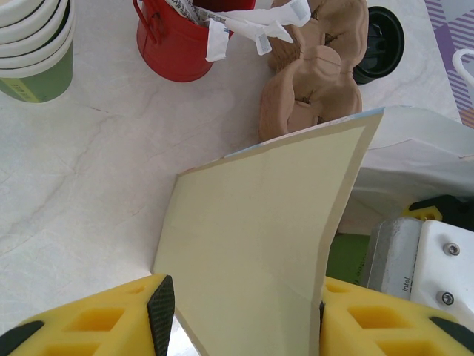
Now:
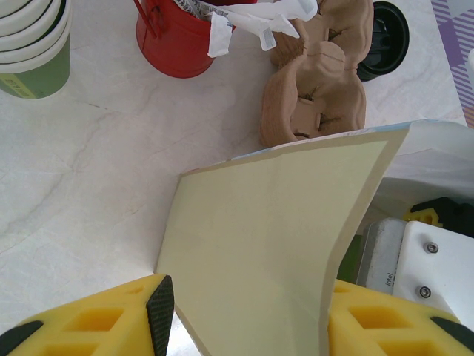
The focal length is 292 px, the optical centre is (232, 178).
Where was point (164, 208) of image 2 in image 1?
[164, 209]
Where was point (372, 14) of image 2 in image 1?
[367, 19]
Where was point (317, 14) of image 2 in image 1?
[312, 19]
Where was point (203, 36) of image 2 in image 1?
[202, 41]
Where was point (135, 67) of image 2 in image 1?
[135, 72]
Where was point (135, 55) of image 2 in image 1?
[136, 60]
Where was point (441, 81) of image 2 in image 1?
[437, 84]
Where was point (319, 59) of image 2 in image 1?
[315, 63]
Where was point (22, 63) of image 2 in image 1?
[27, 68]
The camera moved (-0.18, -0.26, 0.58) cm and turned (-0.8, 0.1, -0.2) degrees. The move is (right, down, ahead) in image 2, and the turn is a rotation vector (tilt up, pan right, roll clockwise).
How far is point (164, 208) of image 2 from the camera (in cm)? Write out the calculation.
Match in image 1: (164, 209)
Lens distortion: small
Without the rotation = (164, 209) rotated by (0.8, -0.1, 0.2) degrees = (163, 205)
Shift in y = 205 - 208 = -3 px, too small to triangulate
Depth by eye ~ 31.4 cm
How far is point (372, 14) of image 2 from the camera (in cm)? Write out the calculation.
Match in image 1: (367, 19)
Lens distortion: small
Without the rotation = (367, 19) rotated by (0.8, -0.1, 0.2) degrees = (368, 14)
Shift in x = 368 - 372 = -4 px, too small to triangulate
Depth by eye ~ 32.5 cm
